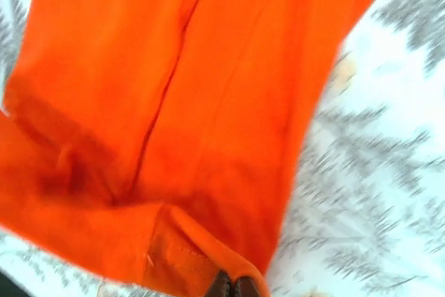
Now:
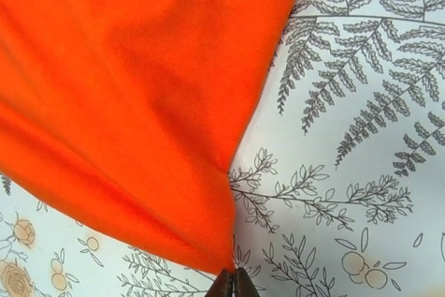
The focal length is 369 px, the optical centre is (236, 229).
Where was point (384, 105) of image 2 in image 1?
out of view
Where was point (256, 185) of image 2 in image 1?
[410, 154]
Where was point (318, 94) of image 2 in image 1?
out of view
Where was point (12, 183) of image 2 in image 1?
hidden
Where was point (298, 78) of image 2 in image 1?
out of view
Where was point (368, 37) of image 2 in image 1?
out of view
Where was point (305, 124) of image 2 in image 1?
out of view
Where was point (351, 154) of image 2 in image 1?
out of view
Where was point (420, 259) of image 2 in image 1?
out of view
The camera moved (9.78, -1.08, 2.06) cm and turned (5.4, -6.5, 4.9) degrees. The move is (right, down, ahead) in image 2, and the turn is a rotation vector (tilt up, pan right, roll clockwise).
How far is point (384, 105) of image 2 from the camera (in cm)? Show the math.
In image 1: out of view, so can't triangulate
Depth ≈ 13.0 cm
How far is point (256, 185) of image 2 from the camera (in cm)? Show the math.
In image 1: (410, 154)
Lens distortion: small
With the camera's turn undone = (410, 154) rotated by (-5.4, 6.5, -4.9) degrees = (455, 169)
Shift in x = 455 − 256 = 199 px
Pixels from centre = 455 − 236 = 219 px
Depth = (focal length × move right − pixels from centre × move ahead) / shift = (369 × 9.78 − 219 × 2.06) / 199 = (3608.82 − 451.14) / 199 = 3157.68 / 199 = 15.9 cm
